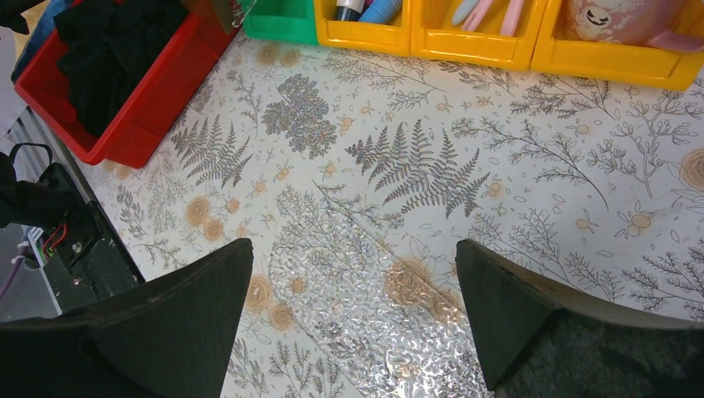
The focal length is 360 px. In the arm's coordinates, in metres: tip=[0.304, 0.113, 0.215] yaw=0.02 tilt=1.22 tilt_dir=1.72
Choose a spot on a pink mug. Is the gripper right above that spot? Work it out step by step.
Pink mug: at (632, 22)
Where the gripper would land: (435, 287)
Offset right in the image ≈ 0.178 m
Offset up in the image ≈ 0.188 m
Image right, in the arm's axes = (cos(yaw), sin(yaw)) = (cos(0.02), sin(0.02)) = (1.000, 0.020)
Image up, in the arm's axes = (-sin(yaw), cos(yaw)) = (-0.020, 1.000)
Move = offset right × image right + offset up × image up = 0.178 × (1.000, 0.020) + 0.188 × (-0.020, 1.000) = (0.174, 0.192) m
New position = tip + move = (0.304, 0.113) + (0.174, 0.192) = (0.478, 0.305) m
Distance to move = √(0.174² + 0.192²) = 0.259 m
Lined up (within 0.02 m)? 0.259 ≥ 0.02, so no
